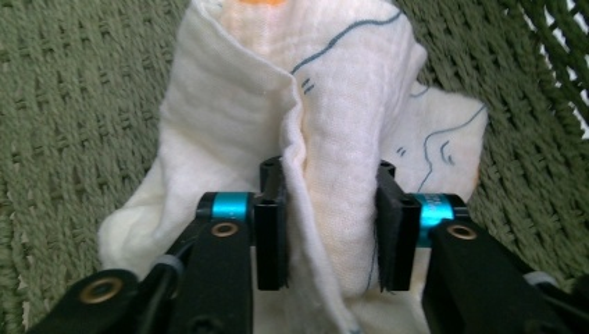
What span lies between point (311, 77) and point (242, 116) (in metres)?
0.03

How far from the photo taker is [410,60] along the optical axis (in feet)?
0.45

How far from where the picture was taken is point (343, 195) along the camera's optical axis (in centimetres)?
9.0

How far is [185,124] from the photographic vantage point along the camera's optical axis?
0.13m

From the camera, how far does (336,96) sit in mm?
100

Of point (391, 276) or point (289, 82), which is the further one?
point (289, 82)

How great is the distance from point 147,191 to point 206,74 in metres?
0.07

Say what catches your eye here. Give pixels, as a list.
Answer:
- white cloth (278, 139)

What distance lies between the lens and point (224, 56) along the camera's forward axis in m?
0.11

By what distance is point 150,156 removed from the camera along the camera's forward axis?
0.599 ft

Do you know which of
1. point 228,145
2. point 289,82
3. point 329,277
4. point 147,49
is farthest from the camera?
point 147,49

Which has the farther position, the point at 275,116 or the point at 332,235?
the point at 275,116

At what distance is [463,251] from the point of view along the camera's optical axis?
0.07 m

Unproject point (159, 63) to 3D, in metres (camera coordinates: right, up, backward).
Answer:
(-0.088, 0.067, -0.193)

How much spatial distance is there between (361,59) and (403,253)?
0.07m

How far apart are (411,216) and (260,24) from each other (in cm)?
9.5

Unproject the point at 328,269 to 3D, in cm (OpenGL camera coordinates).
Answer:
(0.9, -2.8, -8.2)

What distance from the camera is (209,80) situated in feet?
0.39
